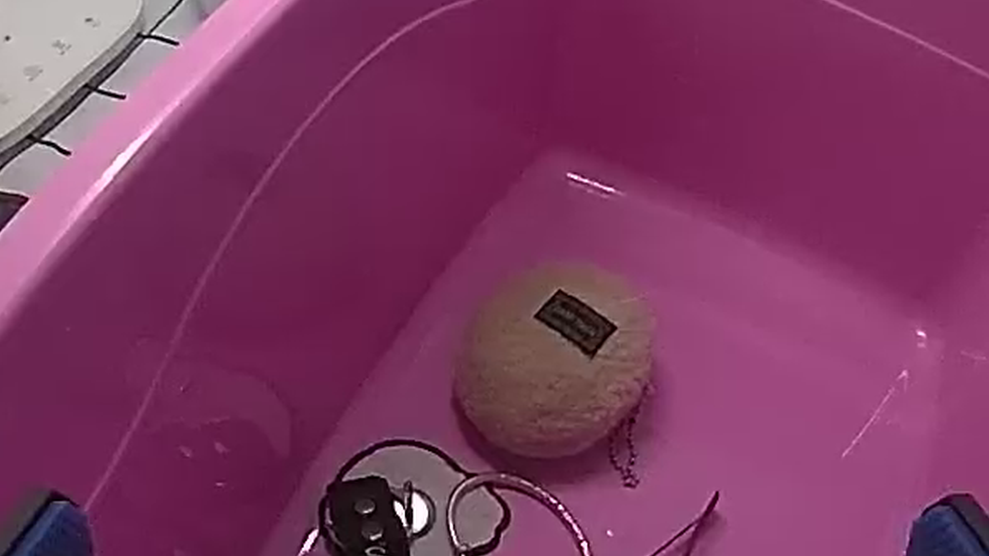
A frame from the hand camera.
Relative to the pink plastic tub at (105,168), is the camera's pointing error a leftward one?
no
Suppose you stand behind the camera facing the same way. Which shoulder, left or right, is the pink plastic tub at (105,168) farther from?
right
